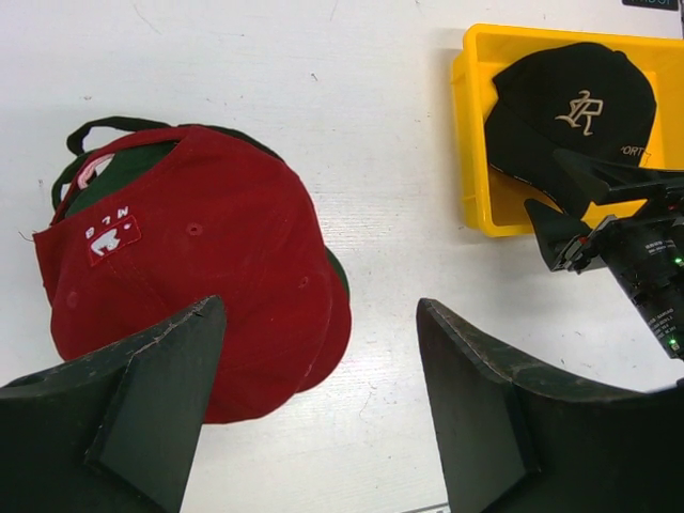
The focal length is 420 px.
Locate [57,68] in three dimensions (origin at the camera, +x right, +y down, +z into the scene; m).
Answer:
(-0.287, -0.199, 0.430)

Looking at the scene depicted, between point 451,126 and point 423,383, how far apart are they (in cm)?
32.8

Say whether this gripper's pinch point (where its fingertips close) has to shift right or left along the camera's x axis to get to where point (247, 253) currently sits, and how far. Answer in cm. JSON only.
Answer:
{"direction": "left", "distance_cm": 4.2}

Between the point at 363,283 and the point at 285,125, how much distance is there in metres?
0.207

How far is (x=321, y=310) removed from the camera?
0.268 meters

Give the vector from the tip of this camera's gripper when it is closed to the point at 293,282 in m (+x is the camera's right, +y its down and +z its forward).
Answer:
(-0.019, -0.004, 0.099)

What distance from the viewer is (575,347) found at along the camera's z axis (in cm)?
57.5

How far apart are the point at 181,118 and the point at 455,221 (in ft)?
1.147

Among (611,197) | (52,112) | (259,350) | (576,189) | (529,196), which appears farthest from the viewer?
(529,196)

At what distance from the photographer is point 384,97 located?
1.699ft

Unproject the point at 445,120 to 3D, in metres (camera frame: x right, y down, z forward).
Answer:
(0.143, -0.180, 0.538)

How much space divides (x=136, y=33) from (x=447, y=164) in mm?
389

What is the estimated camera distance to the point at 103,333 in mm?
218

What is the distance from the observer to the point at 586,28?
23.64 inches

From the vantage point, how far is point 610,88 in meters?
0.493

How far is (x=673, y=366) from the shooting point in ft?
2.026

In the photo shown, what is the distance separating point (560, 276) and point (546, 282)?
2.5cm

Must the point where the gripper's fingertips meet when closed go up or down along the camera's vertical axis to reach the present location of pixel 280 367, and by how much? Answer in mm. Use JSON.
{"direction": "down", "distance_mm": 48}

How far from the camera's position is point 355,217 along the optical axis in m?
0.504

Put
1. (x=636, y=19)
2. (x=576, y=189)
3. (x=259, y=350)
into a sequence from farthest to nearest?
(x=636, y=19)
(x=576, y=189)
(x=259, y=350)

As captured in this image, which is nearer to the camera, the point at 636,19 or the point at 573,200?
the point at 573,200

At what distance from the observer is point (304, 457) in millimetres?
480

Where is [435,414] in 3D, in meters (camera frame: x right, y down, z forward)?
(0.030, 0.046, 0.125)

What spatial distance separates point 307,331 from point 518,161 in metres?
0.383

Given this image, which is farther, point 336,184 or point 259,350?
point 336,184

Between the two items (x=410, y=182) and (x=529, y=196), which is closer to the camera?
(x=410, y=182)

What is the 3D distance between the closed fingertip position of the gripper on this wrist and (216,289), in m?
0.090
